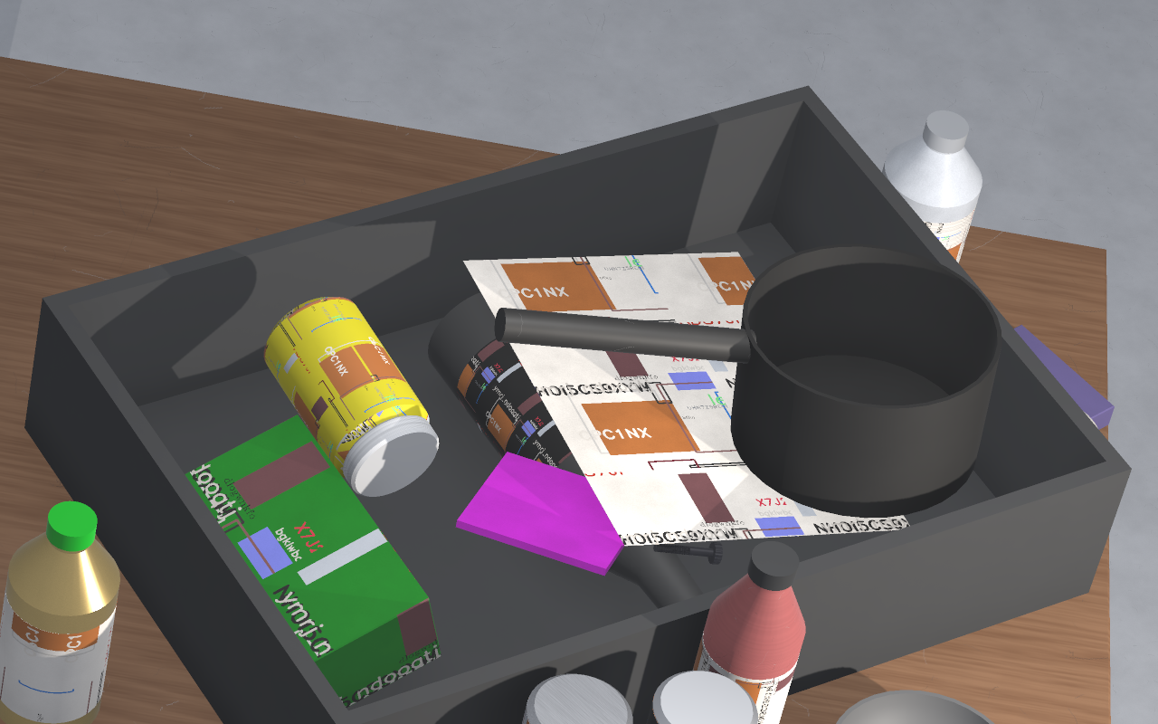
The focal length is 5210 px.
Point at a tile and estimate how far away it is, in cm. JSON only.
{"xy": [544, 514], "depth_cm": 334.1}
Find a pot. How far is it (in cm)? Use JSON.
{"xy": [833, 374], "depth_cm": 349.1}
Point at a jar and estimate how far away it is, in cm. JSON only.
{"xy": [351, 395], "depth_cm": 332.4}
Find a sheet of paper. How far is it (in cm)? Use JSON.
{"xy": [653, 404], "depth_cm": 344.4}
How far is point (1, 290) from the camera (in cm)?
353.4
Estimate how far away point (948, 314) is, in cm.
345.7
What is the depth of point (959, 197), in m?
3.60
